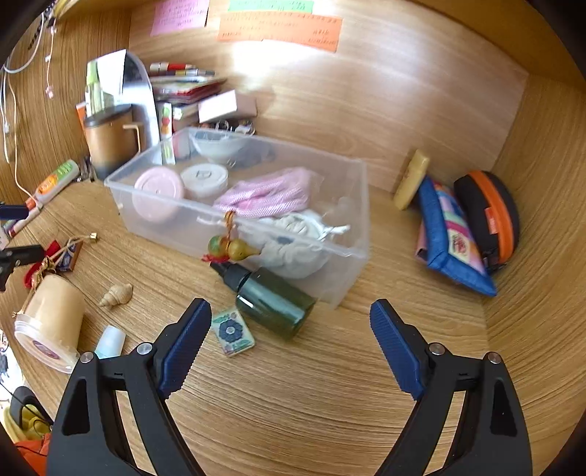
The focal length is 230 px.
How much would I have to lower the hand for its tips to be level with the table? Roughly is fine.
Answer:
~7 centimetres
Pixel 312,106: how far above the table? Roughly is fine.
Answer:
~11 centimetres
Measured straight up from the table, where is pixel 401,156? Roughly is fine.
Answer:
~7 centimetres
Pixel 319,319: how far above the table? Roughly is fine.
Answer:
~0 centimetres
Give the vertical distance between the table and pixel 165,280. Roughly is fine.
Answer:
~0 centimetres
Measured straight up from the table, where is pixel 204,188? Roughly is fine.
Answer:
~3 centimetres
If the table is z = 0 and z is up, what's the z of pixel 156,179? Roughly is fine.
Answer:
~6 centimetres
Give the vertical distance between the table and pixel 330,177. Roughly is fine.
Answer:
~5 centimetres
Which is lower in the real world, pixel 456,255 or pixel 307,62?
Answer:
pixel 456,255
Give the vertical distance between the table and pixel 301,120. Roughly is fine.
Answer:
~8 centimetres
